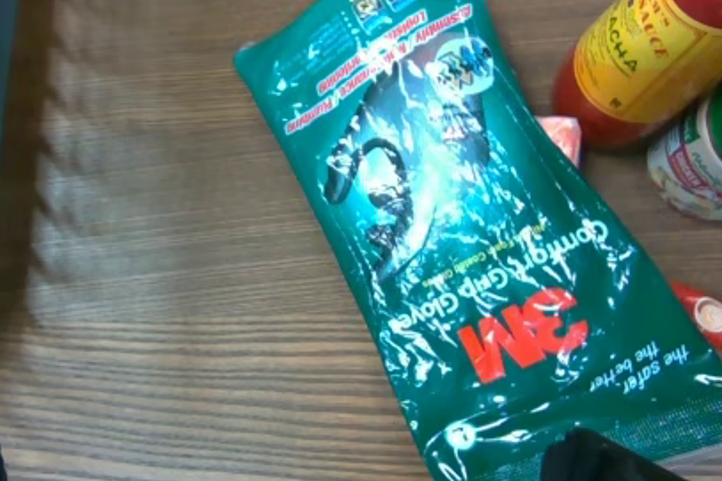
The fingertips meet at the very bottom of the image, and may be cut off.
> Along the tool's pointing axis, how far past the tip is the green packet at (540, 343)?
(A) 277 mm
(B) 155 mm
B
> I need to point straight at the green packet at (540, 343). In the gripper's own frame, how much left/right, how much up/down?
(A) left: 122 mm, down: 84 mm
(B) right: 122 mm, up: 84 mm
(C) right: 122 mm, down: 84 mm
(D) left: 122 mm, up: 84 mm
C
